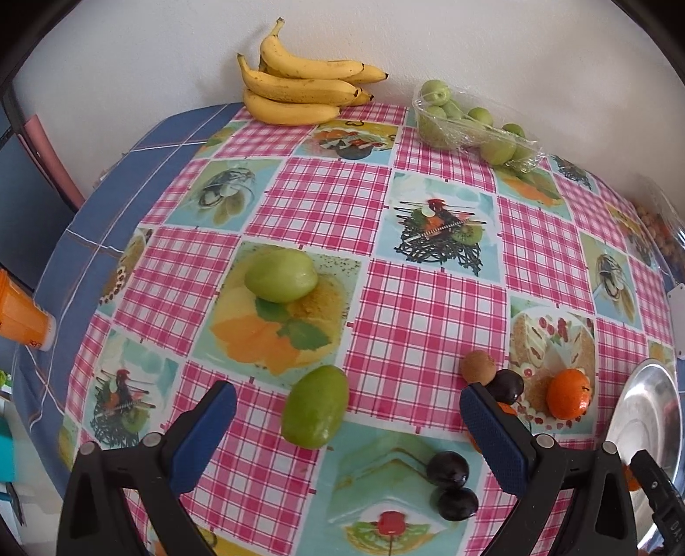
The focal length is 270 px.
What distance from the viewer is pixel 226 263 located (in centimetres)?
22.7

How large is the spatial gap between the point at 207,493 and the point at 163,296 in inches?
6.95

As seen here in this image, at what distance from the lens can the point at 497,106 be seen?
0.30 metres

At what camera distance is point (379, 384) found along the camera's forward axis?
17.0cm

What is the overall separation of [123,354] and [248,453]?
157 millimetres

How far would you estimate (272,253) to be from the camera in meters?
0.19

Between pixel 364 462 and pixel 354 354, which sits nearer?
pixel 364 462

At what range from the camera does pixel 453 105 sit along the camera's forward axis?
1.017 feet

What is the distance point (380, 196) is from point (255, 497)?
27.9 cm

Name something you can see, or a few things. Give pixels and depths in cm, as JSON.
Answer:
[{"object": "brown fruit", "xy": [478, 366], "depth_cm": 15.3}, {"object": "pink checked cloth", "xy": [412, 311], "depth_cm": 19.6}, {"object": "tangerine", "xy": [568, 393], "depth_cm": 12.7}]

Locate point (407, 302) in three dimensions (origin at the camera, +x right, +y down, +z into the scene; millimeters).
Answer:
(49, 19, 200)

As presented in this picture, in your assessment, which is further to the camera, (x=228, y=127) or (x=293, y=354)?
(x=228, y=127)

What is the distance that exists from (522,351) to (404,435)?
4.59 inches

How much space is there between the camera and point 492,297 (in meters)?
0.20

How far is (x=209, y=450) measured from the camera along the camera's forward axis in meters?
0.07

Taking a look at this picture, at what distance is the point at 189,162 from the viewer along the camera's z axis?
1.064ft

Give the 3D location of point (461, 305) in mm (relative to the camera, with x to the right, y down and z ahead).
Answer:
(94, 21, 196)

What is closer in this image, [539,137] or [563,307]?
[563,307]
